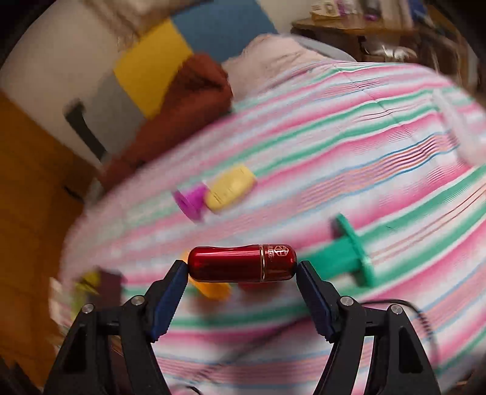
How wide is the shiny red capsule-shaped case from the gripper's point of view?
2.4 centimeters

